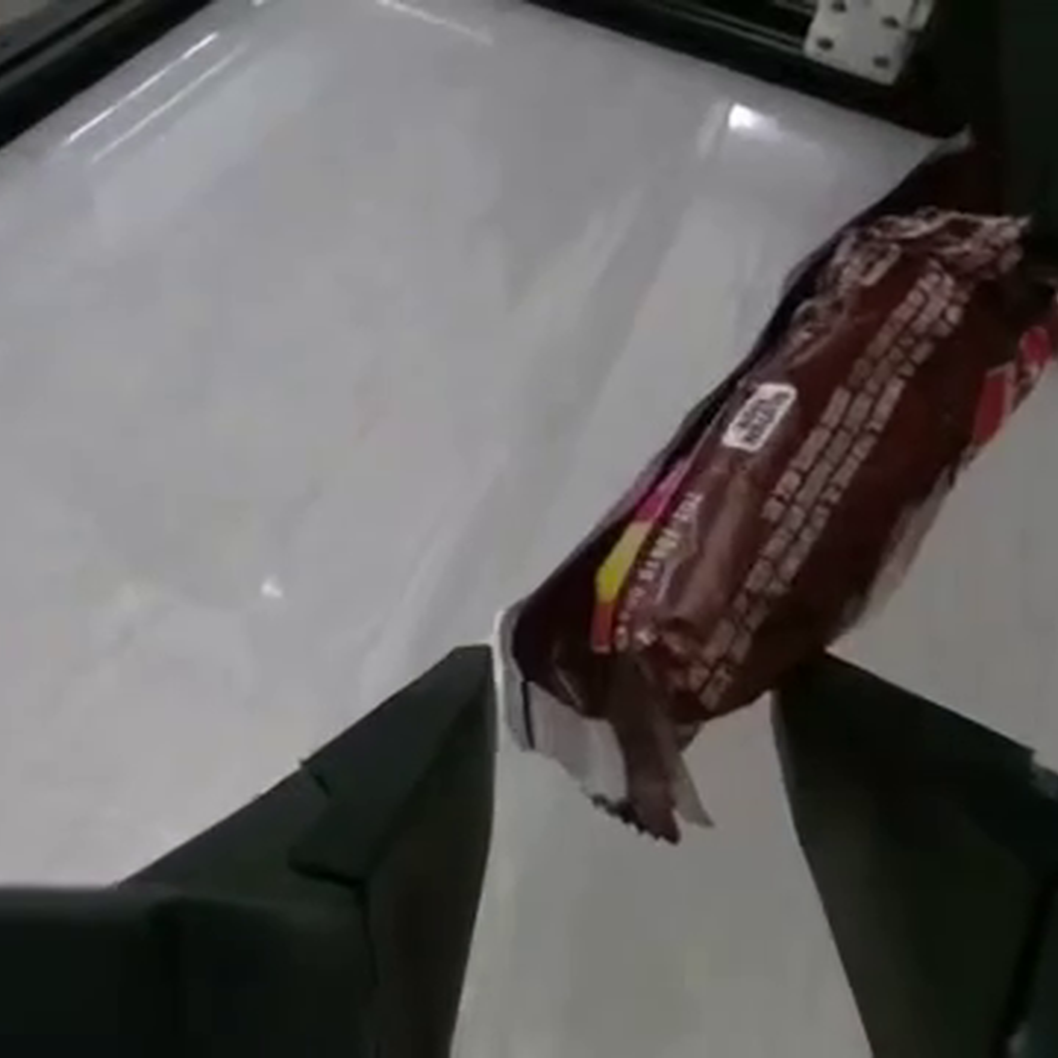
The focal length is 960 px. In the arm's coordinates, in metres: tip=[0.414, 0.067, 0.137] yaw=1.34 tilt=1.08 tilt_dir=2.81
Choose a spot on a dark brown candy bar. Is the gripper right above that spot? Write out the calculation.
Dark brown candy bar: at (806, 501)
Where the gripper would land: (636, 705)
Offset right in the picture ≈ 0.009 m
Offset up in the picture ≈ 0.005 m
Picture right, in the arm's axes = (cos(yaw), sin(yaw)) = (cos(1.34), sin(1.34)) = (0.229, 0.973)
Picture up, in the arm's axes = (-sin(yaw), cos(yaw)) = (-0.973, 0.229)
Move = offset right × picture right + offset up × picture up = 0.009 × (0.229, 0.973) + 0.005 × (-0.973, 0.229) = (-0.003, 0.010) m
Target = tip + move = (0.414, 0.067) + (-0.003, 0.010) = (0.411, 0.077) m
Distance to move = √((-0.003)² + 0.010²) = 0.010 m
Lined up (within 0.02 m)? 0.010 < 0.02, so yes
